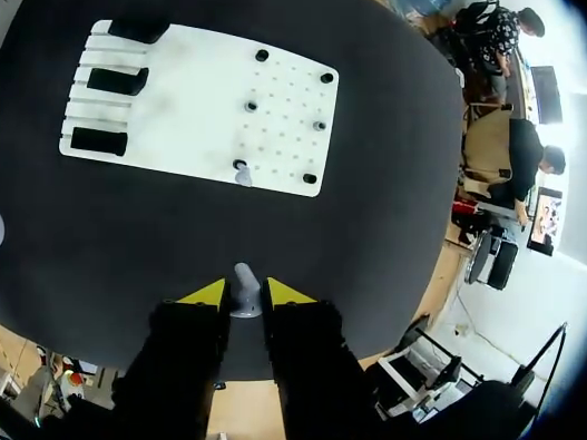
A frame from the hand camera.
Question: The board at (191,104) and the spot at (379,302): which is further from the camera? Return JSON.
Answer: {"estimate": "spot at (379,302)"}

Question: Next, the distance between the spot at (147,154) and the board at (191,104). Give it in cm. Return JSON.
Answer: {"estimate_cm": 6.5}

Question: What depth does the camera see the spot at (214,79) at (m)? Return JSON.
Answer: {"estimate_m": 0.193}

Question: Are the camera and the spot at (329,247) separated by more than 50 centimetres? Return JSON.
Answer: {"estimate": false}

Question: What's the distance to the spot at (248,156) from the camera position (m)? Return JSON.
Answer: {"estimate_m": 0.230}

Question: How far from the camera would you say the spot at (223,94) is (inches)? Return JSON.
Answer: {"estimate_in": 7.9}

